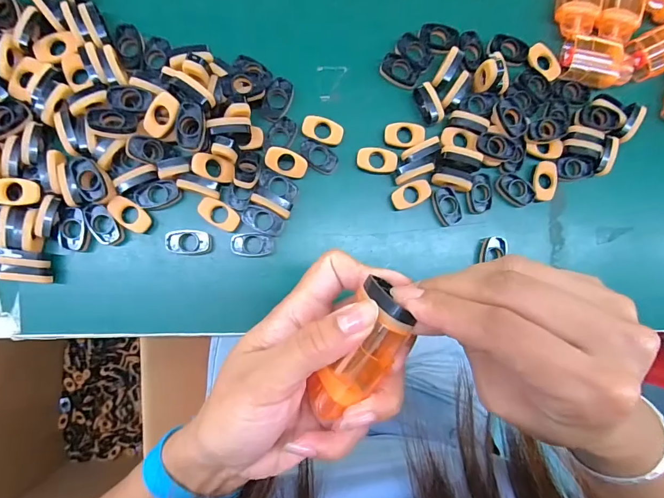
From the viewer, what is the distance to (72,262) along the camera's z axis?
0.30m

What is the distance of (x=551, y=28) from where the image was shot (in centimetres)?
34.2

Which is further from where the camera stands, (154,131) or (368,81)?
(368,81)

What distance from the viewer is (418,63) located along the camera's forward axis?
1.082 ft

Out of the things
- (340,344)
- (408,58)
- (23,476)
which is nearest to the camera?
(340,344)

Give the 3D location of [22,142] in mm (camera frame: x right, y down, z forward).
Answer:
(-224, -77, 294)

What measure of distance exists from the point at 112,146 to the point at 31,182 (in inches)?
2.41

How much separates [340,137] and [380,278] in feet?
0.56

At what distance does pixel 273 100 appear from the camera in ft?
1.05

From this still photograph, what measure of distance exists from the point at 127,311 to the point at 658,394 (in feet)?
4.14

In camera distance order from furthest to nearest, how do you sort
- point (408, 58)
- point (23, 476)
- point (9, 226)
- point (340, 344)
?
point (23, 476) → point (408, 58) → point (9, 226) → point (340, 344)

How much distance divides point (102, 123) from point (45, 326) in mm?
160

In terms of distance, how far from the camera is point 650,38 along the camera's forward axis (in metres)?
0.34

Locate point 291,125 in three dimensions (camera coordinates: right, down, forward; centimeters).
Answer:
(-3.2, -9.8, 32.1)

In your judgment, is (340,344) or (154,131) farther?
(154,131)

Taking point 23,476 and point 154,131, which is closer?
point 154,131

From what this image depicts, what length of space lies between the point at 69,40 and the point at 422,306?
331 mm

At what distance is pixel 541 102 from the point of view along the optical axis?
1.102 ft

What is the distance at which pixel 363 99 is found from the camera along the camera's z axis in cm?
33.5

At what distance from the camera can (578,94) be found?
1.106 feet

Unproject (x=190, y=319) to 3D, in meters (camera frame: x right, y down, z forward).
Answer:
(-0.114, 0.058, 0.314)

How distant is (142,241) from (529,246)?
0.32m

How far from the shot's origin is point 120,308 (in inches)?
12.11
